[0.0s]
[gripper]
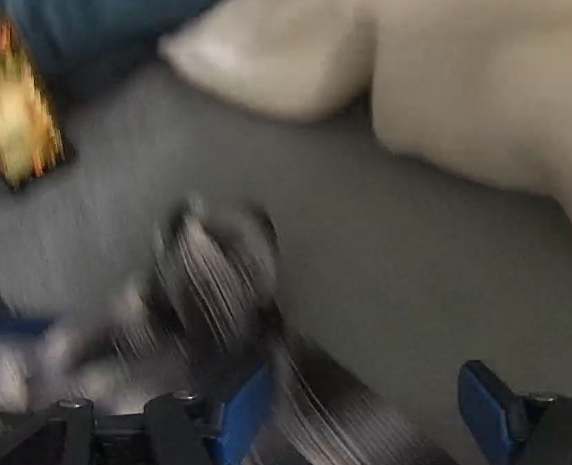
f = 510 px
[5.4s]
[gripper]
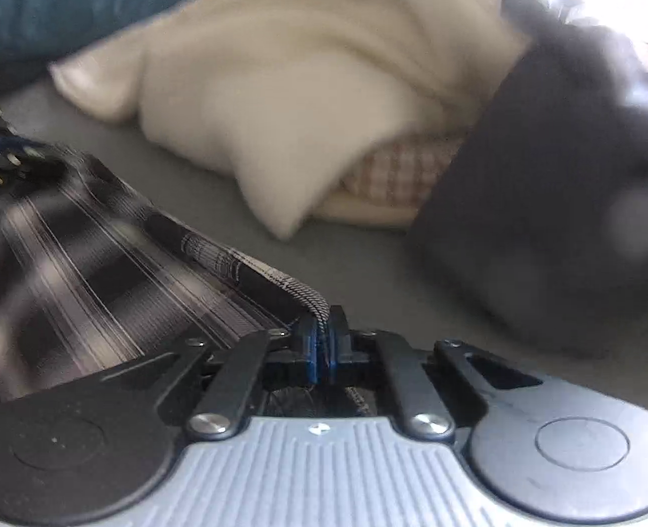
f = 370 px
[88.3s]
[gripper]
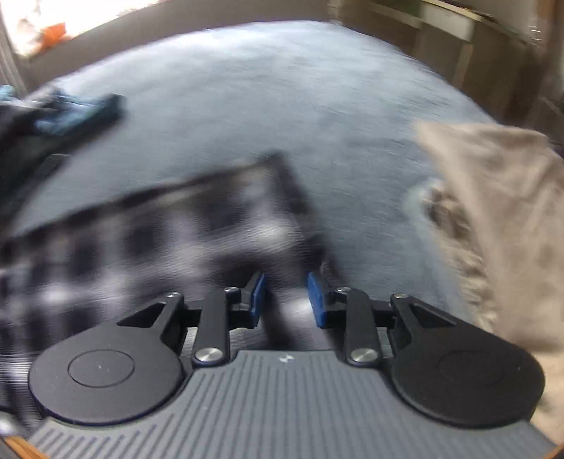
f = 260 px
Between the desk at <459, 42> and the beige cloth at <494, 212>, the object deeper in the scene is the desk.
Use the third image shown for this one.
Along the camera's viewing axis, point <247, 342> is 13.0 cm out.
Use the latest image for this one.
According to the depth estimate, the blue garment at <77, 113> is 28.4 cm from the camera.
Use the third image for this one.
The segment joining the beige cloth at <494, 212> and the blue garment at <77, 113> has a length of 48.2 cm.
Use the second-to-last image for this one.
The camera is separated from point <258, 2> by 23.2 cm.
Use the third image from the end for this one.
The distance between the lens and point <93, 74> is 49.3 cm.
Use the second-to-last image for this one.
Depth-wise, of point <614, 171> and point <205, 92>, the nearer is point <614, 171>.
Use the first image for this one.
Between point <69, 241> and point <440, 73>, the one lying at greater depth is point <69, 241>.
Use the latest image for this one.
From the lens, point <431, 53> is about 74.0 cm away.
